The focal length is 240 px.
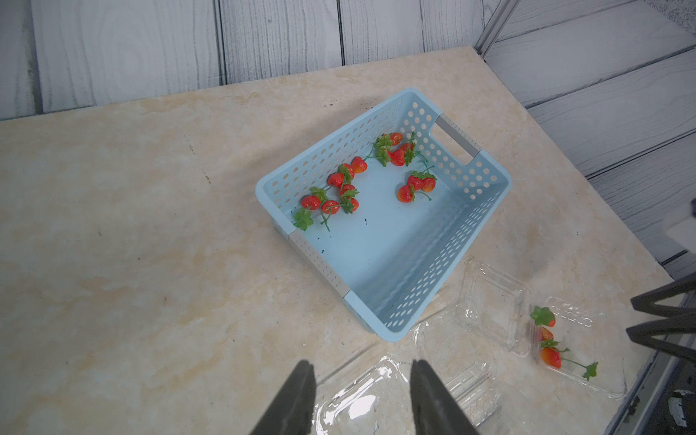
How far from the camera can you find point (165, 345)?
250 millimetres

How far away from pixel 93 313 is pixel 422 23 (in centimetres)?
70.5

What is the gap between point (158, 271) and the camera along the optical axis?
0.27 meters

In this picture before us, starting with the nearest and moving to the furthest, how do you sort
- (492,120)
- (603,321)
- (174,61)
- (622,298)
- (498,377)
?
(498,377) < (174,61) < (603,321) < (622,298) < (492,120)

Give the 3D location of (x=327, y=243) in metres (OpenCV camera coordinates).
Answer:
(-0.036, 0.023, 0.330)

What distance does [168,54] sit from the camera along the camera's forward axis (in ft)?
1.12

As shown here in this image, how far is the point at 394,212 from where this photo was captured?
0.38m

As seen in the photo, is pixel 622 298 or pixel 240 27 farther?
pixel 622 298

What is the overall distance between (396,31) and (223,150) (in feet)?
1.39

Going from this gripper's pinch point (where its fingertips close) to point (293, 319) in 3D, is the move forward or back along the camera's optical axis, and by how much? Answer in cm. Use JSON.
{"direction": "forward", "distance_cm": 19.1}

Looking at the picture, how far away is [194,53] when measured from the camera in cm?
35.7

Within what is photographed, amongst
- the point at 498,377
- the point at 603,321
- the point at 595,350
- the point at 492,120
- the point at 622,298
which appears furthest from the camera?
the point at 492,120

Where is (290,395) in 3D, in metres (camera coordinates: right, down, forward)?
(-0.019, 0.047, 0.073)

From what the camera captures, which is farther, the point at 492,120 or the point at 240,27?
the point at 492,120

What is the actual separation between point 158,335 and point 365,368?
224 mm

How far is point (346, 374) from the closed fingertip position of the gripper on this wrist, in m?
0.21

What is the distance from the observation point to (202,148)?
0.35 metres

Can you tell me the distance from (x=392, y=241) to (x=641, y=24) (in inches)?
24.83

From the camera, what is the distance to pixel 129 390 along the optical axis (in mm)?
231

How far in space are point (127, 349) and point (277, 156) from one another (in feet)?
0.89

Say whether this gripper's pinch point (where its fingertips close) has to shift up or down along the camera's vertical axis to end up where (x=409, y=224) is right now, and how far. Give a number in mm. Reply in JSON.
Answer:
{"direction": "up", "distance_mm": 52}

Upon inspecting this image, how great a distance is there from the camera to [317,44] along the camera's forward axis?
441 mm

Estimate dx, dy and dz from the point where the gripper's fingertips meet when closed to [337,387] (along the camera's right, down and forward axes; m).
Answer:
(-0.018, 0.117, 0.174)

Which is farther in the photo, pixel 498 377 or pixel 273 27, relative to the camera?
pixel 273 27

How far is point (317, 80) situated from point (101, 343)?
46.1 cm

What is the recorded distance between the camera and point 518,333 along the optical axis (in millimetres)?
351

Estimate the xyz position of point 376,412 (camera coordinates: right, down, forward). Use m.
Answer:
(0.024, 0.193, 0.269)
